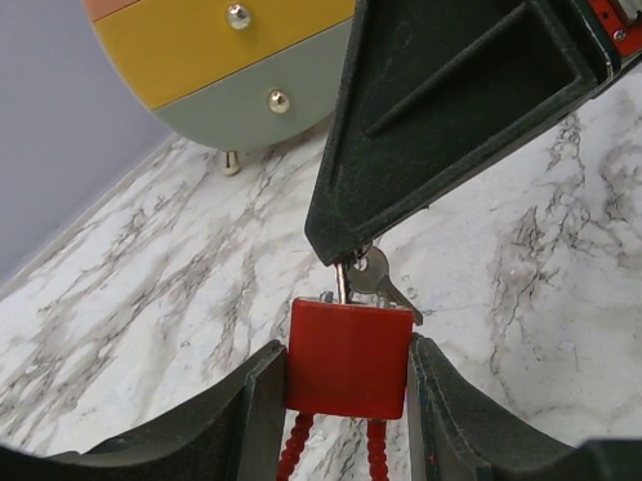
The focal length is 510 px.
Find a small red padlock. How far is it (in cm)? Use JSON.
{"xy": [347, 348], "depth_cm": 13.5}
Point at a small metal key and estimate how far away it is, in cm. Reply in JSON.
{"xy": [370, 280], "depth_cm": 15.0}
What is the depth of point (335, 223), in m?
0.139
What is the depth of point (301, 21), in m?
0.447
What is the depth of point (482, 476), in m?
0.050
